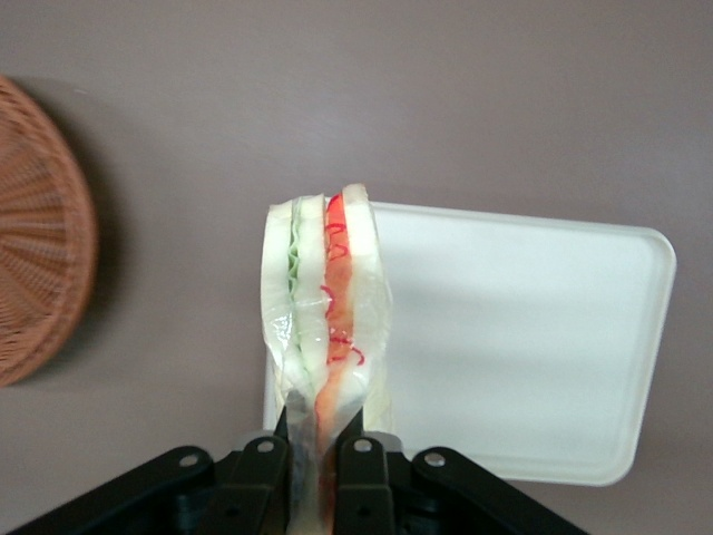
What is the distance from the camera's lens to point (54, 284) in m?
0.399

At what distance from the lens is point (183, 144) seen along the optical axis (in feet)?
1.299

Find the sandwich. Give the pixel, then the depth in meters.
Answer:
(325, 292), 0.157 meters

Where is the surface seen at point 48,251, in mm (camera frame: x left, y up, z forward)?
(287, 20, 396)

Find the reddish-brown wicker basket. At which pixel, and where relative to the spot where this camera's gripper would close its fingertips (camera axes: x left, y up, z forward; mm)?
(39,234), offset (281, 88, 230)

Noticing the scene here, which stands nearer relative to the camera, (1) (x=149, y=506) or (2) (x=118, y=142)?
(1) (x=149, y=506)

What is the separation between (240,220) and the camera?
0.408 m

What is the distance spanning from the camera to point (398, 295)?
1.377ft

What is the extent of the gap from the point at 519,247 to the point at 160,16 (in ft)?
1.272

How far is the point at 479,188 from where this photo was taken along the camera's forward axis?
0.405 metres

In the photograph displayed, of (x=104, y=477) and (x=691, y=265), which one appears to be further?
(x=104, y=477)

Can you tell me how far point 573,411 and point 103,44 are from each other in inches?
22.36

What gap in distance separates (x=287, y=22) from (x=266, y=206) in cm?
16.3

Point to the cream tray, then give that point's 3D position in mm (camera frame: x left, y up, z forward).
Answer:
(524, 334), at (-163, -61, 426)

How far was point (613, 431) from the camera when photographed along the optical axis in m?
0.444

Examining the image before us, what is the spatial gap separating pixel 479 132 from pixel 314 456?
35.1cm

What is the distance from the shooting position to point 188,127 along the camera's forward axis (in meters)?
0.394

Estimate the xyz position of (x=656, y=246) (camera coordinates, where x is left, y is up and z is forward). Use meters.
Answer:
(-0.287, 0.026, 0.414)

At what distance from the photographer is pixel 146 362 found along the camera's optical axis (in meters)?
0.429

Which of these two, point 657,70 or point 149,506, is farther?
point 657,70
